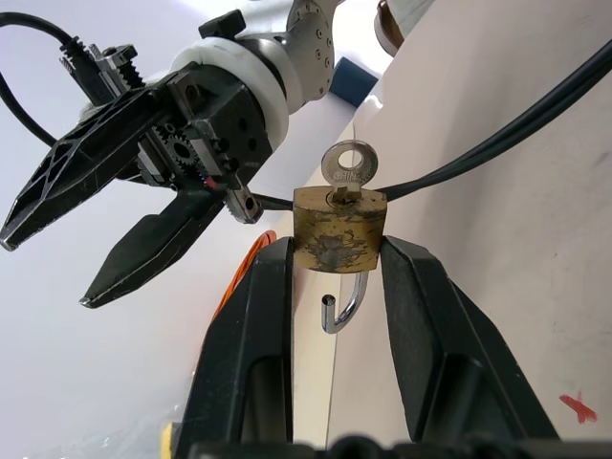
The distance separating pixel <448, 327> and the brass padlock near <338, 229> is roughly 4 cm.
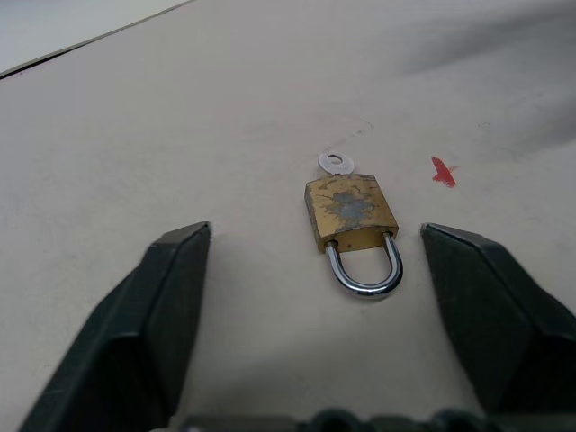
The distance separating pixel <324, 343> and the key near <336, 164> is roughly 6 cm.
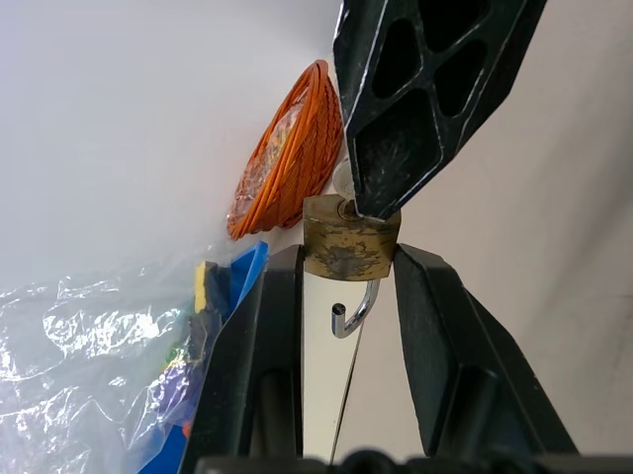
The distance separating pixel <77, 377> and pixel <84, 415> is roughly 4 cm.
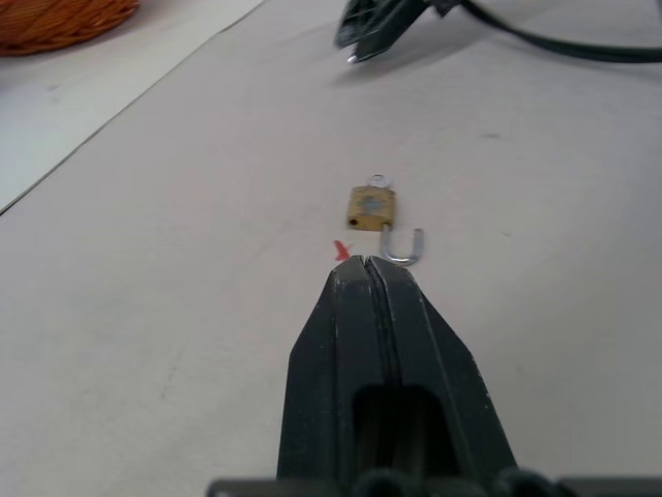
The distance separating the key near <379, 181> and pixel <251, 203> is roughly 7 cm.
